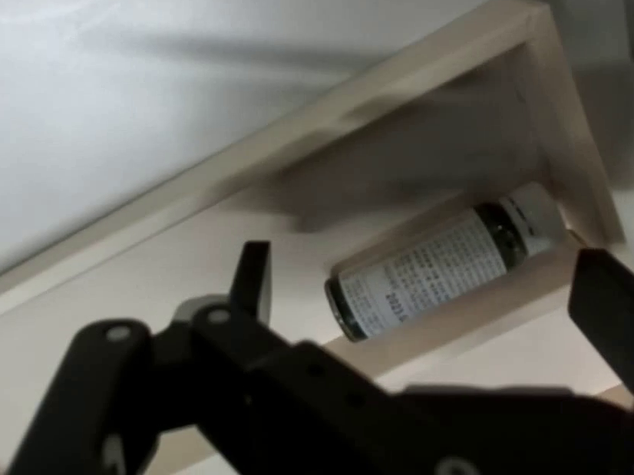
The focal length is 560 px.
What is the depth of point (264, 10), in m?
0.16
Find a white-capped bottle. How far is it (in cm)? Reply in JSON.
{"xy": [421, 275], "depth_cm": 18.1}
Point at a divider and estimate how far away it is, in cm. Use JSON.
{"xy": [463, 322], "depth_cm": 19.4}
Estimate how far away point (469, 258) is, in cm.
17.8
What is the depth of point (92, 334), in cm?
10.6
